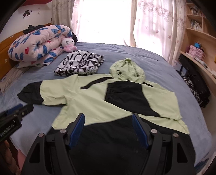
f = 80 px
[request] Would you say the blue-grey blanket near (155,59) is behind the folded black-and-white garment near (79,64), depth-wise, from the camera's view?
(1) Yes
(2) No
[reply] (1)
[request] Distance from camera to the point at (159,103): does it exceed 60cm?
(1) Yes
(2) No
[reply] (2)
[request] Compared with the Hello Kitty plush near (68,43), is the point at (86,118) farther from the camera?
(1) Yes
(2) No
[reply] (2)
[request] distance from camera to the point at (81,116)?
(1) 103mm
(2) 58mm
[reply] (1)
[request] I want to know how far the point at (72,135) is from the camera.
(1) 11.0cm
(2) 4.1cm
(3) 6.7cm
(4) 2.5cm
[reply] (3)
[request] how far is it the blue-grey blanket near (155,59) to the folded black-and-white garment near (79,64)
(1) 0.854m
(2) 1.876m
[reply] (1)
